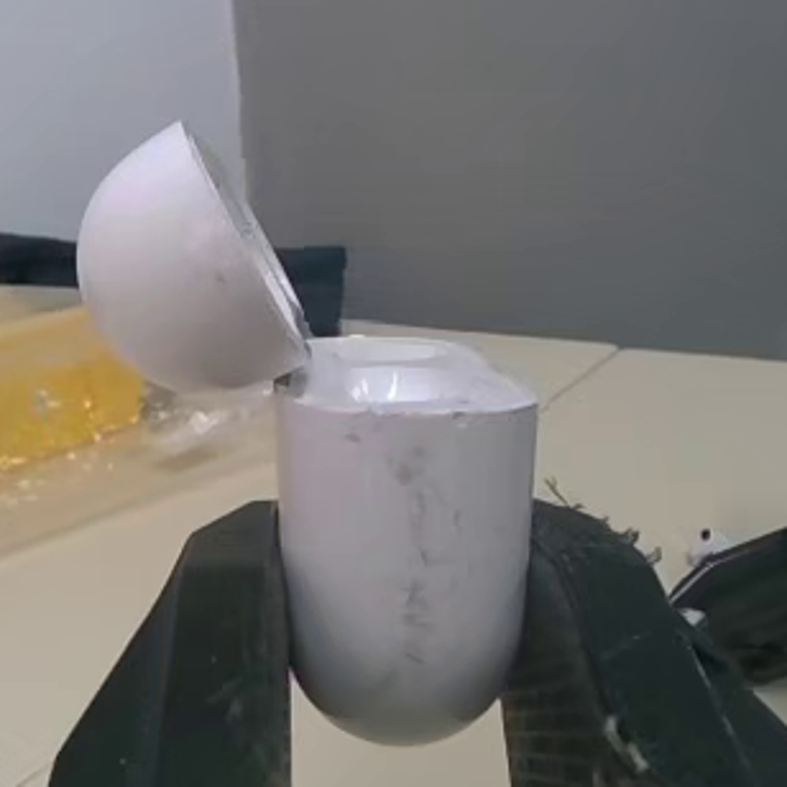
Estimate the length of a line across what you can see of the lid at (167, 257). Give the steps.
Physical size ~ 2.0 cm
Endpoints: (115, 170), (245, 386)
Size in the image = sqrt((245 - 115)**2 + (386 - 170)**2) = 252 px
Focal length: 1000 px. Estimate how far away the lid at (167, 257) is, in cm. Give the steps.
Depth = focal length * physical size / size in the image = 1000 * 2.0 / 252 = 7.9 cm
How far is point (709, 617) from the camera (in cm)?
28.9
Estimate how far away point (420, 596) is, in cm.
7.5
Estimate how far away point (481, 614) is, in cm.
7.7
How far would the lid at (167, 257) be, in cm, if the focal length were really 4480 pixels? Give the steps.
Depth = focal length * physical size / size in the image = 4480 * 2.0 / 252 = 35.6 cm
